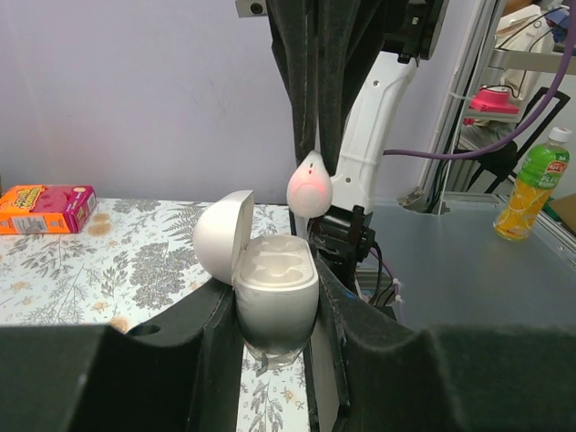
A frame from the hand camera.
The depth of pixel x=466, y=32 is 638mm.
Between pixel x=318, y=339 and pixel x=13, y=41, the one lying at greater depth is pixel x=13, y=41.
distance from pixel x=318, y=339 to pixel x=294, y=56 is roughly 92mm
